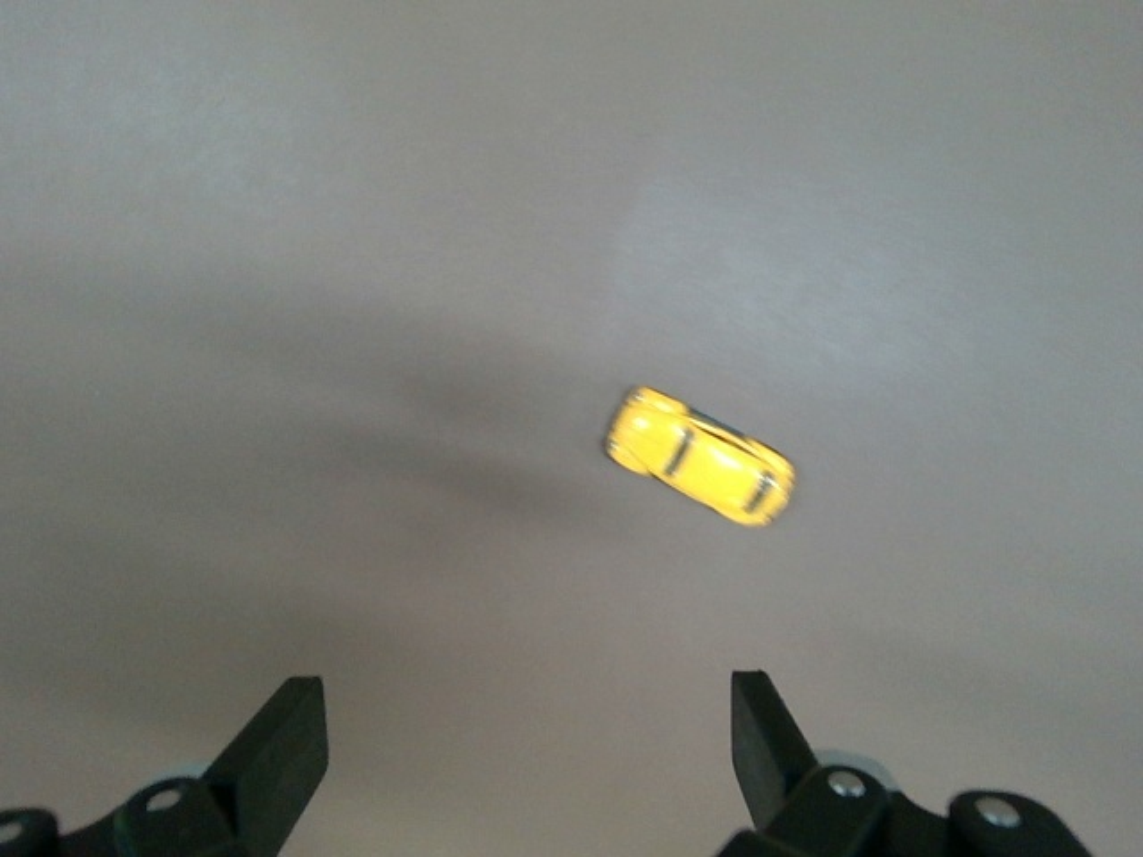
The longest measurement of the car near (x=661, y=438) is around 108 mm.
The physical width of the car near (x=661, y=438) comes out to 45 mm.
